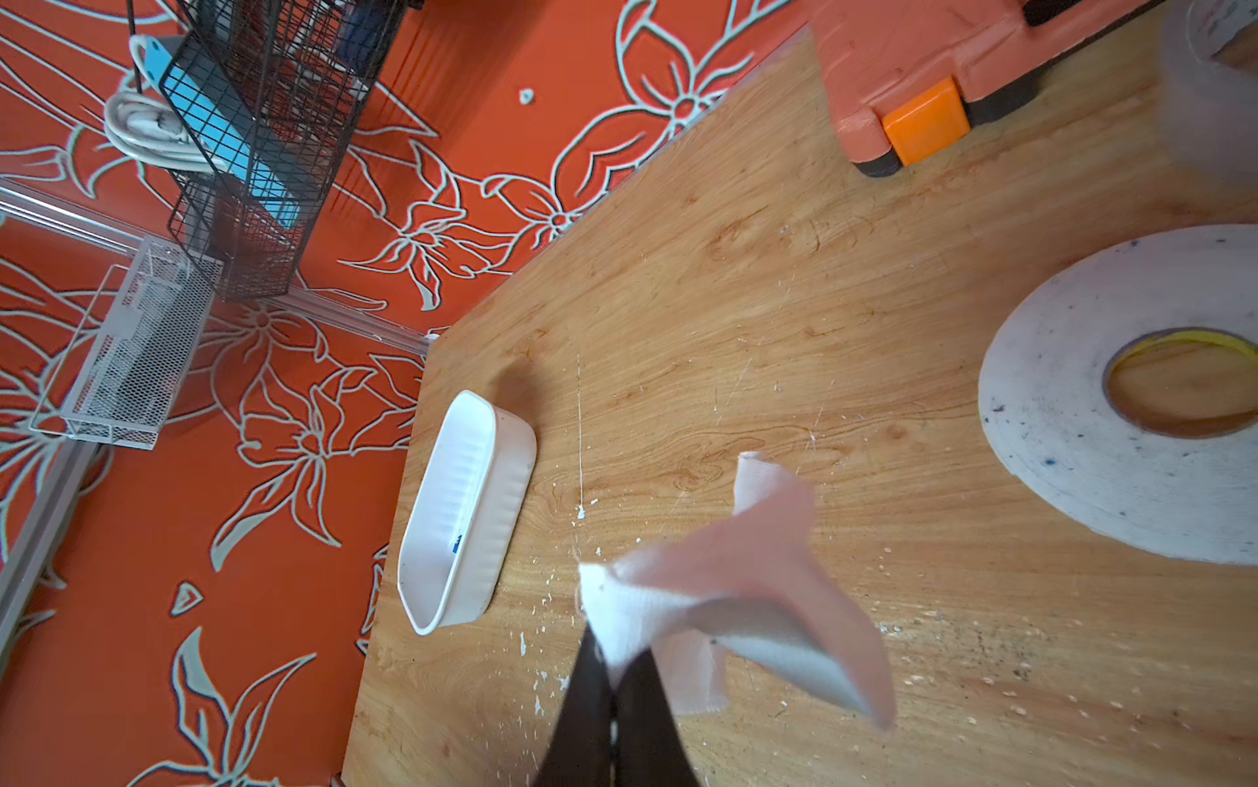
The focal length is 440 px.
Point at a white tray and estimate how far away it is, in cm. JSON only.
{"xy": [482, 490], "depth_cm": 46.5}
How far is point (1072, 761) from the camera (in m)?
0.172
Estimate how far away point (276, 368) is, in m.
0.818
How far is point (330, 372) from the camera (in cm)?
87.7
